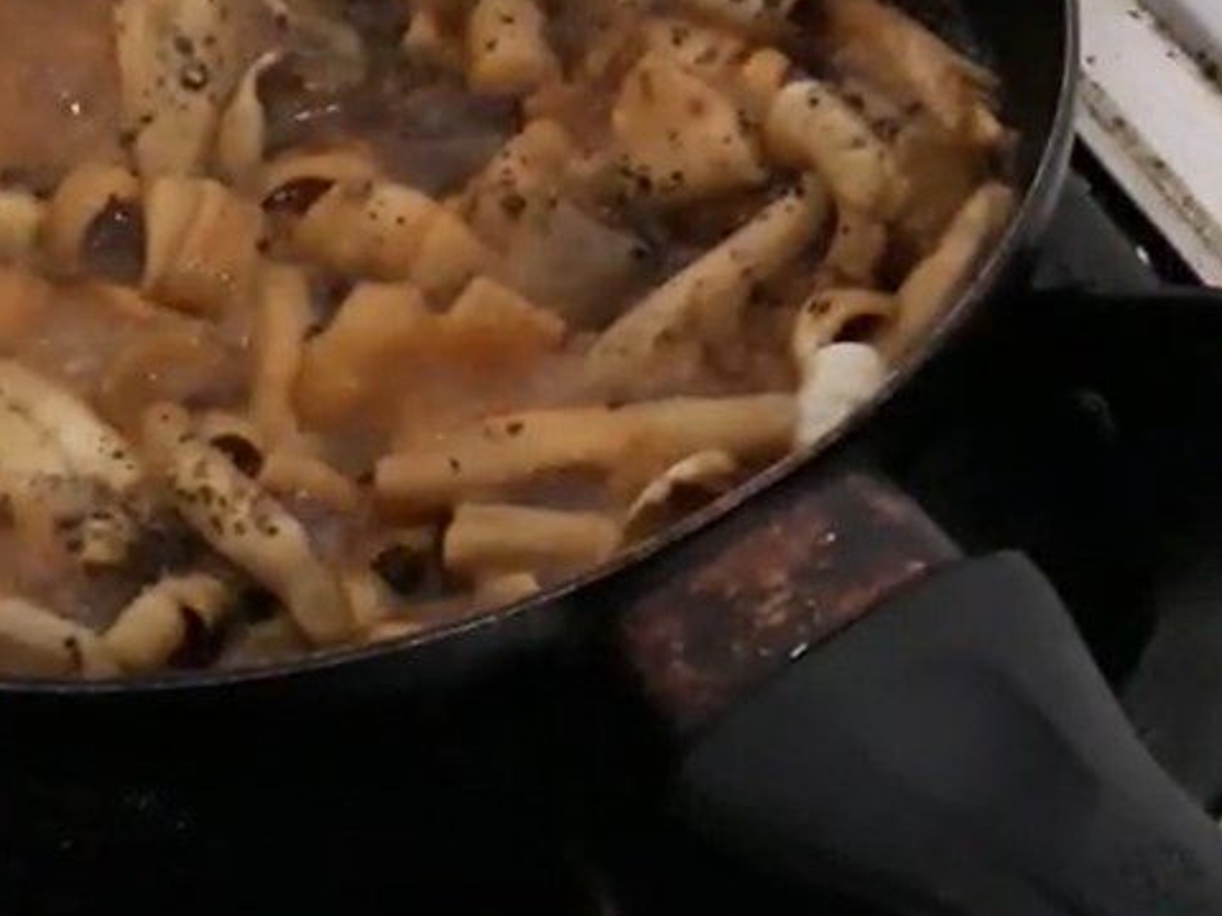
Operator: How far off is the sliced mushroom @ (582, 447) from whoever took this picture? I need it in cm. Round it. Return JSON.
Robot: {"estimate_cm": 59}
Operator: How far off is the pan rim from whoever took this picture? I need it in cm. Round it. Return JSON.
Robot: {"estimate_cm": 54}
Operator: How far off is pixel (677, 207) from whoever took this picture? I need it in cm. Round it. Return JSON.
Robot: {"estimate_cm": 64}
Operator: How far off is pixel (850, 287) from whoever took this picture? I need it in cm. Round it. Return JSON.
Robot: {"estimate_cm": 62}
Operator: How far off is pixel (241, 378) from whoever took this picture? I need it in cm. Round it. Return JSON.
Robot: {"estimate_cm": 63}
Operator: How far off is pixel (751, 774) from whoever took this picture? I need it in cm. Round it. Return JSON.
Robot: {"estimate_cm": 53}
Operator: What's the as-the-crow-flies distance from the pan rim @ (360, 654) to the sliced mushroom @ (582, 447)? I need it in cm. Round it. Return JSON.
Robot: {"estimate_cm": 7}
